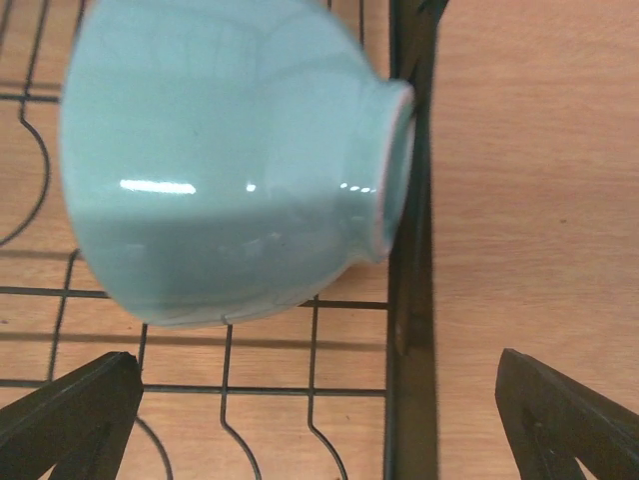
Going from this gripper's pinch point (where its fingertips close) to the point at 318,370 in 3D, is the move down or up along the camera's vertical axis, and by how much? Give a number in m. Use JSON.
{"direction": "down", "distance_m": 0.029}

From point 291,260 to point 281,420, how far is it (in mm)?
110

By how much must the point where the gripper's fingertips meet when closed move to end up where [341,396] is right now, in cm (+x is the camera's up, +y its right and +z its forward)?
(-4.0, 1.1, 8.7)

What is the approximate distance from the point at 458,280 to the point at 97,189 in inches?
6.51

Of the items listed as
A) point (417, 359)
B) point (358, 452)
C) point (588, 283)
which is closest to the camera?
point (417, 359)

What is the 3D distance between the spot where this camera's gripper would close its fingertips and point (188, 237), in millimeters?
46

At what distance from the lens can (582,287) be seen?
0.198 metres

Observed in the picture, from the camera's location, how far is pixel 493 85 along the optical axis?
0.724 ft

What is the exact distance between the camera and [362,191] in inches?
3.82

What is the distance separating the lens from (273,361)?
0.604ft

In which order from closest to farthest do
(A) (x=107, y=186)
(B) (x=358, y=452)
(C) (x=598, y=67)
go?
1. (A) (x=107, y=186)
2. (B) (x=358, y=452)
3. (C) (x=598, y=67)

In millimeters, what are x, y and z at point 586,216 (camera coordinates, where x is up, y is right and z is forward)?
(11, 143, 206)

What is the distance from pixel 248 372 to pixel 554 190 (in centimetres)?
18.4

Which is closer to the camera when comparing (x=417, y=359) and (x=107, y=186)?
(x=107, y=186)

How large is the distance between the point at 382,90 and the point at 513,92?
159 millimetres

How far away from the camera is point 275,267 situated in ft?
0.334

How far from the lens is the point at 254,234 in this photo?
0.313ft

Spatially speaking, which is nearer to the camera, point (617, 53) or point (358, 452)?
point (358, 452)

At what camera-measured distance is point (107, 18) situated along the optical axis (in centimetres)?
8.7

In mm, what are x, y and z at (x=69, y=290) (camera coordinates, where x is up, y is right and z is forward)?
(-26, -119, 187)

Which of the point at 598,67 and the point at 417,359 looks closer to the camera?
the point at 417,359

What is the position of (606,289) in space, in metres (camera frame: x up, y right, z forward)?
(-0.027, 0.148, 0.198)

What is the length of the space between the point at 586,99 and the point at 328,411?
0.725 feet

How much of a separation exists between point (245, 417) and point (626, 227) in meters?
0.217

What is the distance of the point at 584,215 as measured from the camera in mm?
206

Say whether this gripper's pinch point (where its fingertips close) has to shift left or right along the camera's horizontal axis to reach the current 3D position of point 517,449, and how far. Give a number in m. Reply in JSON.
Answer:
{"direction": "right", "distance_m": 0.044}

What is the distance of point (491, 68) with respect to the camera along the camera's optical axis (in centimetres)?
22.3
